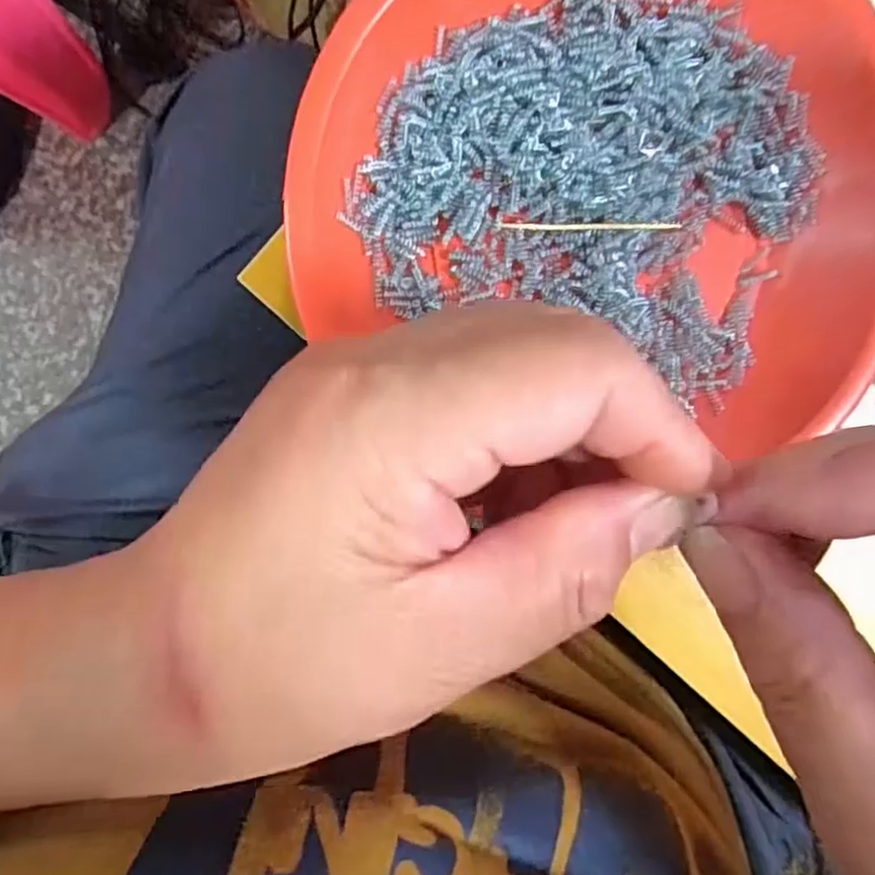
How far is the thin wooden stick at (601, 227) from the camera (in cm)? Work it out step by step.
Opposite edges: (498, 227), (681, 227)
Physical size ≈ 6.0 cm
Size in the image = 681 − 498 = 183 px
Focal length ≈ 670 px
Distance = focal length × physical size ÷ size in the image = 670 × 6.0 ÷ 183 = 22.0 cm
